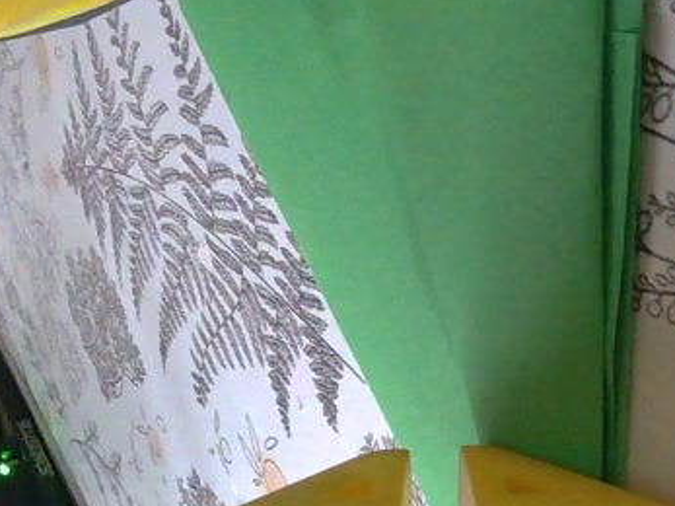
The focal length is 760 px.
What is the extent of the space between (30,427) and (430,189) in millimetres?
381

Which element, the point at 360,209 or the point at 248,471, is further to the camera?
the point at 248,471

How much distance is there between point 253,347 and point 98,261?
3.98 inches

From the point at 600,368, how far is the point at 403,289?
0.03m

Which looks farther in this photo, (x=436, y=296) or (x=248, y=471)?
(x=248, y=471)

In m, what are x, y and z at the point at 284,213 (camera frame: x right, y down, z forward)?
(-0.008, -0.006, 0.122)

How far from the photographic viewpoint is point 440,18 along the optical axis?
76 millimetres

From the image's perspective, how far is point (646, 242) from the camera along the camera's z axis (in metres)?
0.07

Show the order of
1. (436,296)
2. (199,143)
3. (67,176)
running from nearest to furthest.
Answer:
(436,296)
(199,143)
(67,176)

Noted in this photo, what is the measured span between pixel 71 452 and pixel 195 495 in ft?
0.52

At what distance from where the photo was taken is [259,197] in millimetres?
137

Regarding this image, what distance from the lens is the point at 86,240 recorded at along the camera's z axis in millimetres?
246

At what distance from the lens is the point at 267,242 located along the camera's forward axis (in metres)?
0.14

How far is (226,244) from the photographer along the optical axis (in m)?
0.15

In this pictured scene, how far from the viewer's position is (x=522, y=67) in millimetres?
71

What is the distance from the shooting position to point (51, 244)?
0.943ft

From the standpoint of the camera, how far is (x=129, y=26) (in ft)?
0.57

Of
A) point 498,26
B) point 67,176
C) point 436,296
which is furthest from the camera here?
point 67,176

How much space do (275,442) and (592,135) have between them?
0.350 ft

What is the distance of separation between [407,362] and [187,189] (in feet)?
0.25

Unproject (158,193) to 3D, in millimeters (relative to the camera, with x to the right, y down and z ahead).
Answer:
(-41, -14, 180)

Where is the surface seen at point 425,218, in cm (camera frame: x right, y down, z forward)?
(1.0, -0.4, 8.8)

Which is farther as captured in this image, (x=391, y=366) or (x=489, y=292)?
(x=391, y=366)
